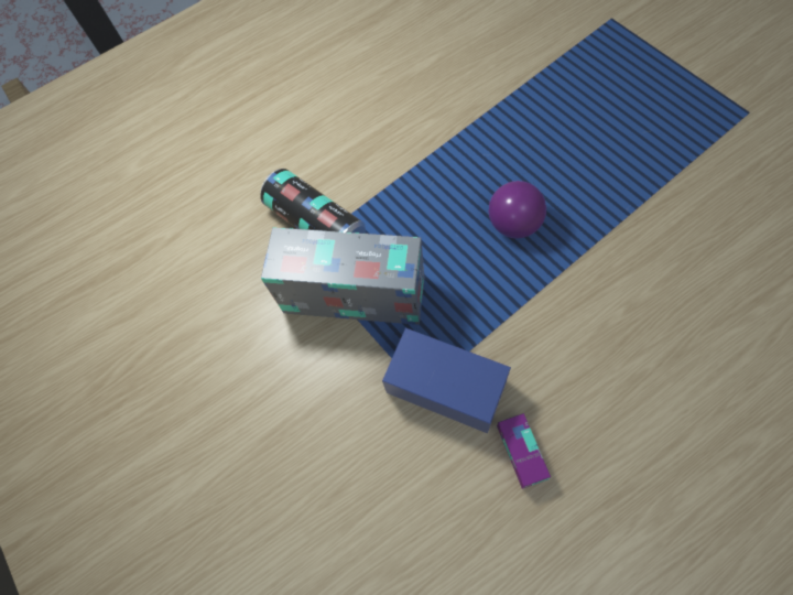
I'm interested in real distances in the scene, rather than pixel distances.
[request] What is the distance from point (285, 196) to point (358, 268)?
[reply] 6.4 inches.
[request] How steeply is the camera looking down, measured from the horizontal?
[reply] 66 degrees.
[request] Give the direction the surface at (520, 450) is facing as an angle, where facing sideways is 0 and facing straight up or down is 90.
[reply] 90 degrees.
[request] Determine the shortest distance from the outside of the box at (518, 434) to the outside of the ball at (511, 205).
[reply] 8.0 inches.
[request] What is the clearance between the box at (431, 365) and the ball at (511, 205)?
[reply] 6.1 inches.
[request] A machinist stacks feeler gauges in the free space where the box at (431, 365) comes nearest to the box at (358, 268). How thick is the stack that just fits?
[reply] 0.9 inches.
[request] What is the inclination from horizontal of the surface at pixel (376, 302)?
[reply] 90 degrees.
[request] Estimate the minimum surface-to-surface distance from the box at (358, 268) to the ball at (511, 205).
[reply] 3.8 inches.
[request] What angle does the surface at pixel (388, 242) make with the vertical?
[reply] 90 degrees.
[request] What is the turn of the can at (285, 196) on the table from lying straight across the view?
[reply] 40 degrees.
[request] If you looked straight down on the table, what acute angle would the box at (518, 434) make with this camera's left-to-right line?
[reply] 72 degrees.
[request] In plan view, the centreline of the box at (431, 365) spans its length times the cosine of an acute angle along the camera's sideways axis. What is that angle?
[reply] 23 degrees.
